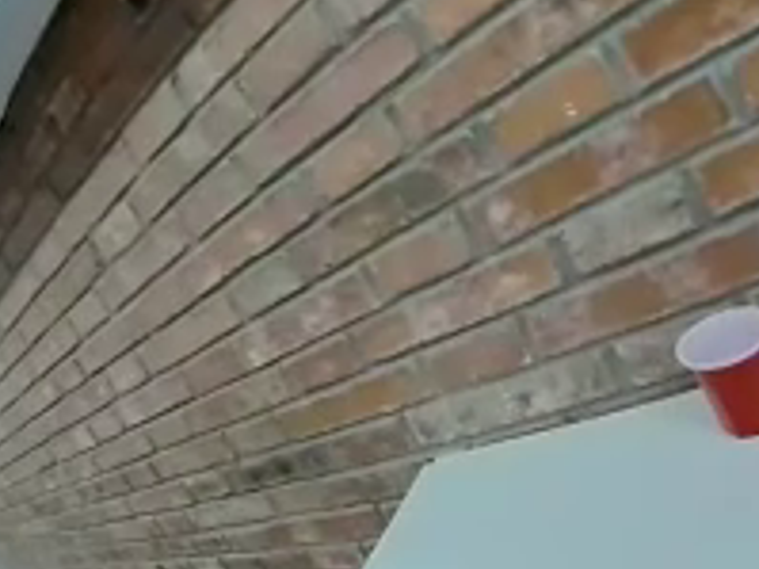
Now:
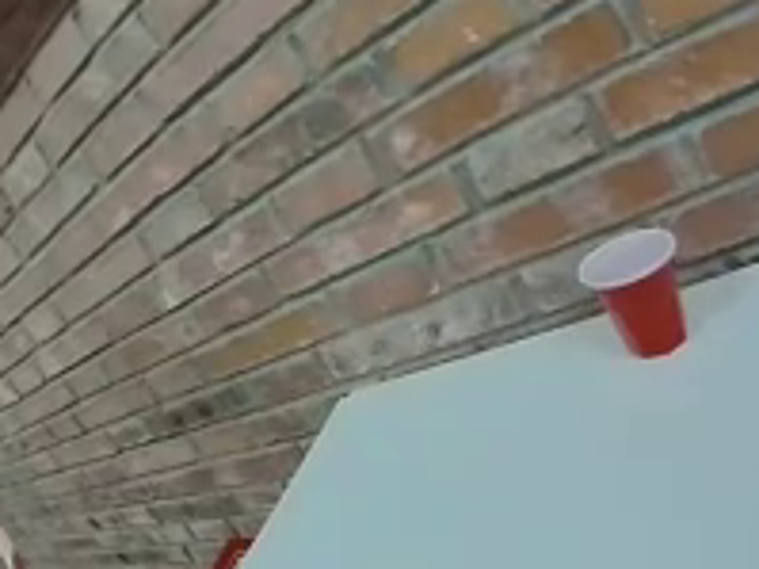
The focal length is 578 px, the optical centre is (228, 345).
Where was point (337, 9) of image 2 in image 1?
[436, 82]
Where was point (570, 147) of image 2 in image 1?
[667, 222]
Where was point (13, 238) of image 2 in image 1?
[101, 291]
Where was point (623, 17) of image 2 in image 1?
[721, 92]
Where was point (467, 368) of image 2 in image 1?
[557, 438]
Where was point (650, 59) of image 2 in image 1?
[748, 135]
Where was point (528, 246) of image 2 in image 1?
[623, 319]
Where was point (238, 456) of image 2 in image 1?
[315, 515]
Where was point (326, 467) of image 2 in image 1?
[412, 536]
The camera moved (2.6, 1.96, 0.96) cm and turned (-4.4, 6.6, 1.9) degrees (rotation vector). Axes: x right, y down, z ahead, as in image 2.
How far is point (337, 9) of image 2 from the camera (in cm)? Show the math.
In image 1: (436, 82)
Lens distortion: too large to triangulate
Depth by eye ~ 46.8 cm
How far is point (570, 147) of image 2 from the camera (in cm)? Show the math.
In image 1: (667, 222)
Lens distortion: too large to triangulate
Depth by eye ~ 43.6 cm
